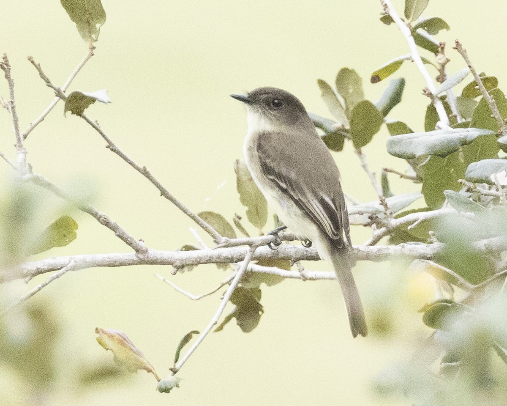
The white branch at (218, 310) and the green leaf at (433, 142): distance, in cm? Roughly 15 cm
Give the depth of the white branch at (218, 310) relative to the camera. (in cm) Roughly 54 cm
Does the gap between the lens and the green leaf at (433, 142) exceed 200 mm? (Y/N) Y
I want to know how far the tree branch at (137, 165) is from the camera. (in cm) Roughly 57 cm
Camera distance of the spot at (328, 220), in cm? Roughly 75 cm
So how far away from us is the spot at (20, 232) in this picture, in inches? Roughly 17 in
